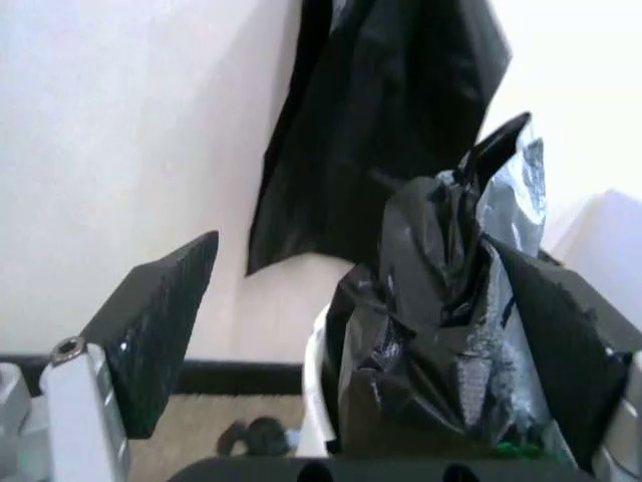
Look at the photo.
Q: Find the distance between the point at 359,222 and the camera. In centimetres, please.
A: 48.2 cm
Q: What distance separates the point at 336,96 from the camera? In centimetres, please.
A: 36.6 cm
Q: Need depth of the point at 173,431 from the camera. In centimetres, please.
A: 47.9 cm
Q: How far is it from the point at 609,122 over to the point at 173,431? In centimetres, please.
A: 81.6 cm
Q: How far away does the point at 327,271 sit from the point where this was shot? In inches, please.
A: 20.9 in
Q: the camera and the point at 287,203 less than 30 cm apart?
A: no
